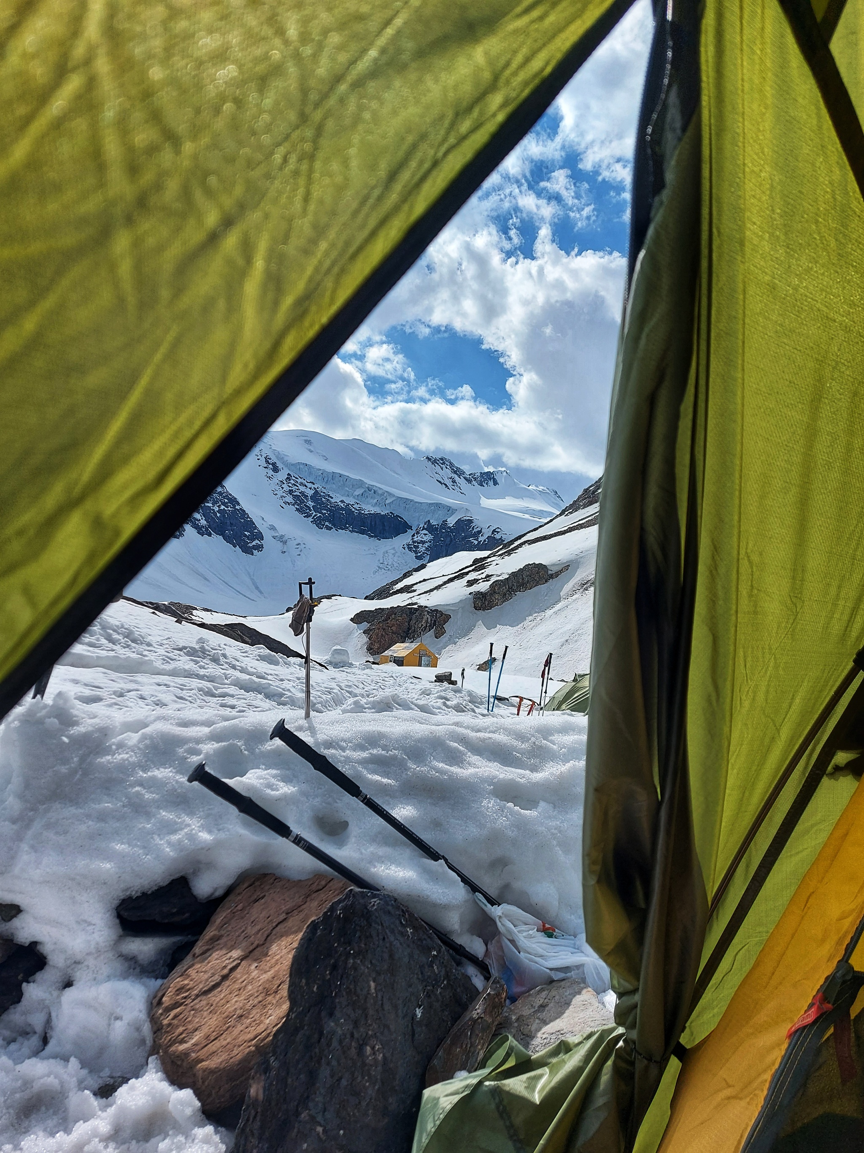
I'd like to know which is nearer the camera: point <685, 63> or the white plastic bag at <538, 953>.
point <685, 63>
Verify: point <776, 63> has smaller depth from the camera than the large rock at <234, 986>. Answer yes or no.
Yes
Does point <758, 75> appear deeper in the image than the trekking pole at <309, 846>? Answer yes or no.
No
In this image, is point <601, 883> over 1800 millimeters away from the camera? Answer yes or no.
No
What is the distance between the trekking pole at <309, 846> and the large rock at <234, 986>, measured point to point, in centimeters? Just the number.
25.3
